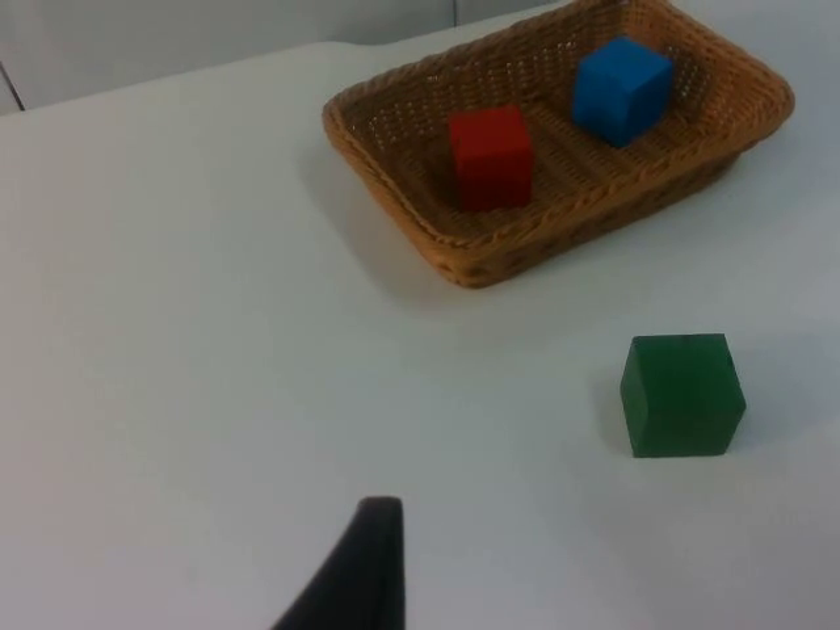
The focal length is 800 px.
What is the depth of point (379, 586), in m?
0.100
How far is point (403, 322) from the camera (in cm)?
52.1
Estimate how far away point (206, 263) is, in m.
0.563
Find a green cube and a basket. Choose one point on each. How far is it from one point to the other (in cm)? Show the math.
Green cube: pixel (680, 397), depth ≈ 41.9 cm
Basket: pixel (525, 251), depth ≈ 51.4 cm
Gap across the image ≈ 10.9 cm
Depth gap = 51.4 - 41.9 = 9.5 cm
Distance = √(gap across the image² + depth gap²) = √(10.9² + 9.5²) = 14.5 cm
